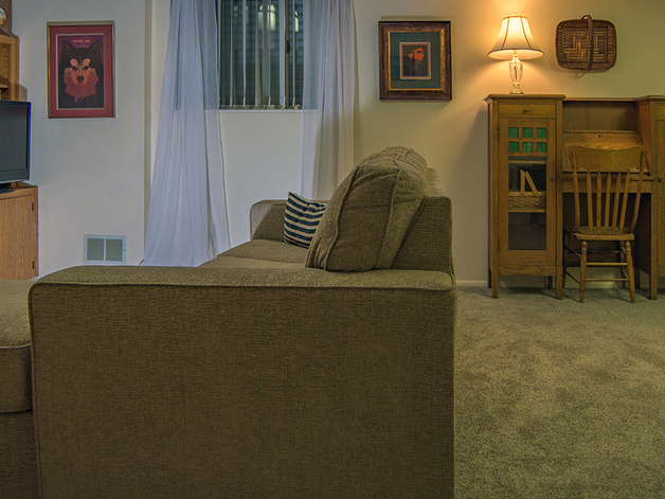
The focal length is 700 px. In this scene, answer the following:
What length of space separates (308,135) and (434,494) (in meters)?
3.64

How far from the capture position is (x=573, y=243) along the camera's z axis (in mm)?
4958

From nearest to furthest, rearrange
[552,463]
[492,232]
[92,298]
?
[92,298]
[552,463]
[492,232]

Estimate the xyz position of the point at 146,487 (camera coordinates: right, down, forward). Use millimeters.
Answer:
(-403, 515, 1515)

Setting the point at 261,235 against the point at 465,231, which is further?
the point at 465,231

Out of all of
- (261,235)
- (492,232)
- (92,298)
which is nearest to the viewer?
(92,298)

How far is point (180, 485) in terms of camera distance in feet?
4.97

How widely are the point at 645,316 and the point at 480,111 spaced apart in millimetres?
1737

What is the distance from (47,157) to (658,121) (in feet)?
13.4

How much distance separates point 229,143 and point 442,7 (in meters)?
1.77

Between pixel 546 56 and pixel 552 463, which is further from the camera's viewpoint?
pixel 546 56

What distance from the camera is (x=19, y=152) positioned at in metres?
4.52

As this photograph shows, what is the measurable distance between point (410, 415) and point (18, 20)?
441 cm

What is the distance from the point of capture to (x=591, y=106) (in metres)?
5.01

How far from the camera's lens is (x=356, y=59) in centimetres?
493

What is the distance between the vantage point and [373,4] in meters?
4.91

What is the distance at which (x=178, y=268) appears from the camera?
1560mm

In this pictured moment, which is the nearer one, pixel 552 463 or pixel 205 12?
pixel 552 463

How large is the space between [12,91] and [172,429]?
396 cm

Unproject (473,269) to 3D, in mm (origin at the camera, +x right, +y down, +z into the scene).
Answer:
(994, 138, 5114)

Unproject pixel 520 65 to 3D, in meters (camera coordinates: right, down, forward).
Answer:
(1.29, -1.28, 4.94)

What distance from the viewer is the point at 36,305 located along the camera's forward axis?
146 centimetres

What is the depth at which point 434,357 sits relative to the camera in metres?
1.46
